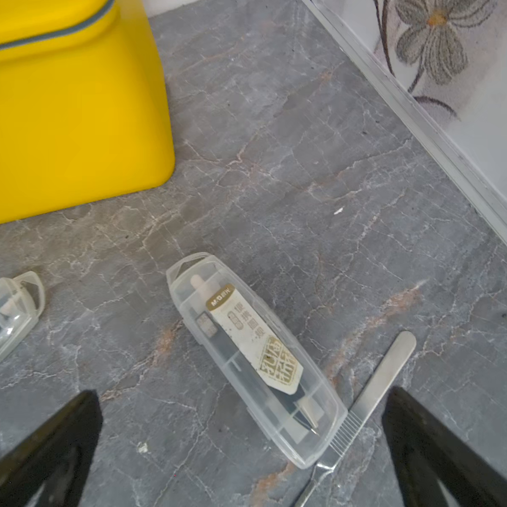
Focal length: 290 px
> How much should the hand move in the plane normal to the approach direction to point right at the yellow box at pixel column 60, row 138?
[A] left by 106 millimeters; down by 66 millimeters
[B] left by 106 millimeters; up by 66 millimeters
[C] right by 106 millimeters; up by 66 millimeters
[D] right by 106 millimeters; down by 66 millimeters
[B]
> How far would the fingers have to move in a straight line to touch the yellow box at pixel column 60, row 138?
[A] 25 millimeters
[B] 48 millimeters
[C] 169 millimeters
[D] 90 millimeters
[C]
